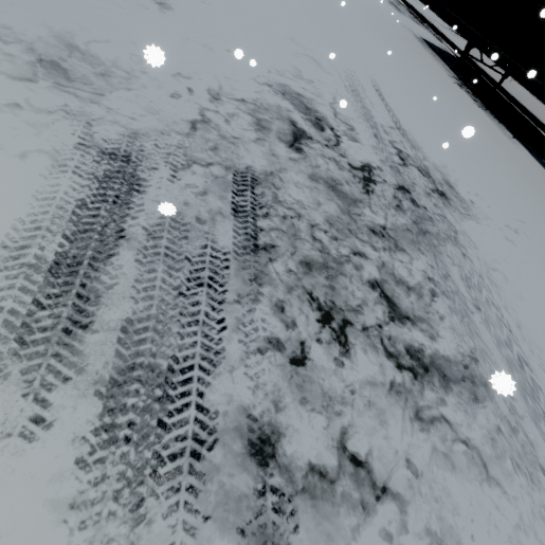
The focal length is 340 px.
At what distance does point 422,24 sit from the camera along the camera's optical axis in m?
18.8

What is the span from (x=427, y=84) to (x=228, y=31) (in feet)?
21.1

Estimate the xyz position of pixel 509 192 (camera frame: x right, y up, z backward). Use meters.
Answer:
(4.43, 1.51, -6.17)

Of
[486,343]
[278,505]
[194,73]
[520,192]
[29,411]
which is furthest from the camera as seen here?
[520,192]

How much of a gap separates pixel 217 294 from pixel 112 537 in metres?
1.28

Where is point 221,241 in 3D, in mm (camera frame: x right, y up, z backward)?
(-379, 235, -2549)

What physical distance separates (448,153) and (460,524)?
590 cm

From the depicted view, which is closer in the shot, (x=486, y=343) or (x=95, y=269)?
(x=95, y=269)

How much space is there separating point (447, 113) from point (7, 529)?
32.0ft

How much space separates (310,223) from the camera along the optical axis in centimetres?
313

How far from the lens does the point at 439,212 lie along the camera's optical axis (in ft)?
14.4

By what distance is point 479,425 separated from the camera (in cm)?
247

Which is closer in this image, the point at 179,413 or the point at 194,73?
the point at 179,413

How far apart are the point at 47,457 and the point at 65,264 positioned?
1.01m

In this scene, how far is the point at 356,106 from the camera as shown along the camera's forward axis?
18.5ft

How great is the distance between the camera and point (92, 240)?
83.7 inches

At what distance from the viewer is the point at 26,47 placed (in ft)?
9.98

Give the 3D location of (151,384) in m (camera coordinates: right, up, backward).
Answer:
(-0.61, -0.57, -1.76)

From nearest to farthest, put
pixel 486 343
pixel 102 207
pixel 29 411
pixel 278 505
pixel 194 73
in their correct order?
pixel 29 411 → pixel 278 505 → pixel 102 207 → pixel 486 343 → pixel 194 73

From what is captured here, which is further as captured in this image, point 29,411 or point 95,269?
point 95,269

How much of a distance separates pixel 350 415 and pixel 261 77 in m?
4.55

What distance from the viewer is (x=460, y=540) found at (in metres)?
1.91

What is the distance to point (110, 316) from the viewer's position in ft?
6.20
